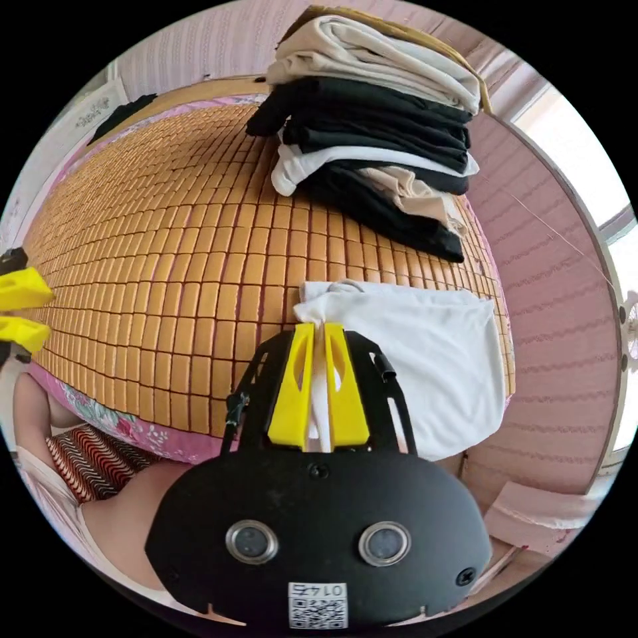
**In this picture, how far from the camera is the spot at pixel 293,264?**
It's 22.6 cm away.

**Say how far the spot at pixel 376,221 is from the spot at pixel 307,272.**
roughly 13.4 cm

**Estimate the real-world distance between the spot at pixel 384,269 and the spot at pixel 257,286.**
Just about 17.6 cm.

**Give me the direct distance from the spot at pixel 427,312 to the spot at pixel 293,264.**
18.3 cm

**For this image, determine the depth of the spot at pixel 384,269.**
Somewhere near 25.5 cm.

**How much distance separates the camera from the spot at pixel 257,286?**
About 21.2 cm from the camera.

